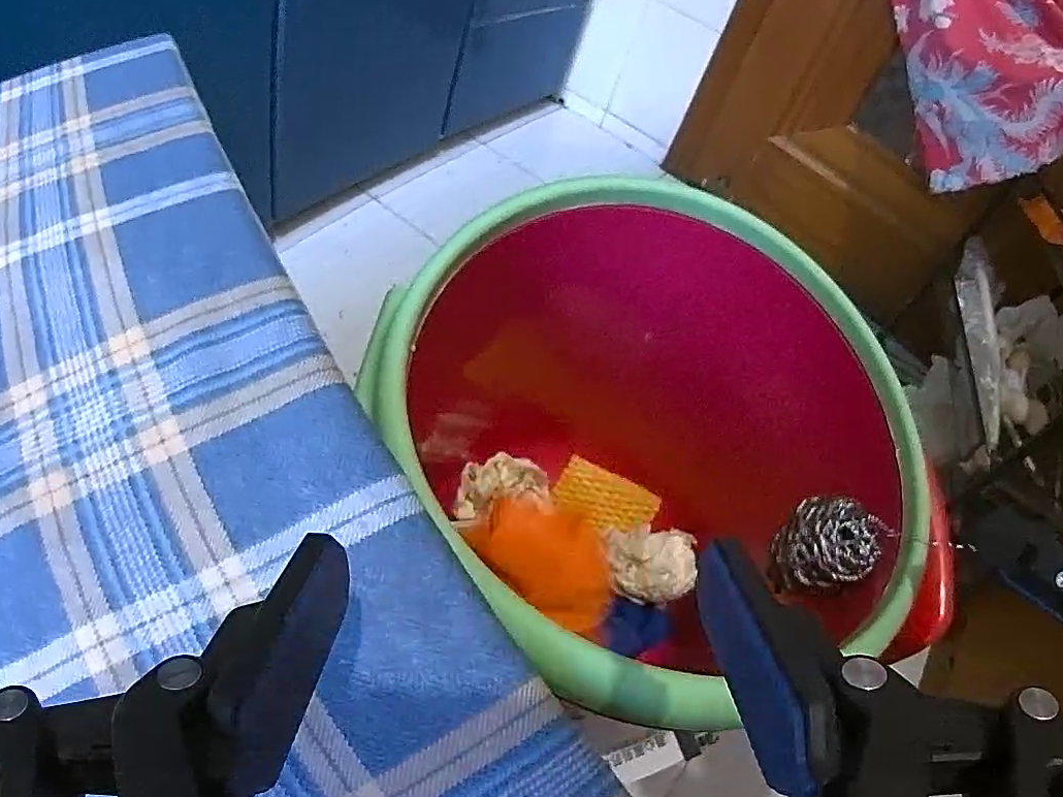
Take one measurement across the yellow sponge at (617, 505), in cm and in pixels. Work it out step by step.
Physical size ~ 7.4 cm
Edge pixels: (561, 477), (650, 522)
Apparent size = sqrt((650 - 561)**2 + (522 - 477)**2) = 100 px
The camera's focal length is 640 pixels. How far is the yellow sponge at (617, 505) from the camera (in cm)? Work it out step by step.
Depth = focal length * physical size / apparent size = 640 * 7.4 / 100 = 47.4 cm
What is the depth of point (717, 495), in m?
0.41
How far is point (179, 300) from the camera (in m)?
0.19
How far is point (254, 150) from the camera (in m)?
0.76
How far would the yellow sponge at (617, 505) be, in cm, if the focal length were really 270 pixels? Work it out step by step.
Depth = focal length * physical size / apparent size = 270 * 7.4 / 100 = 20.0 cm
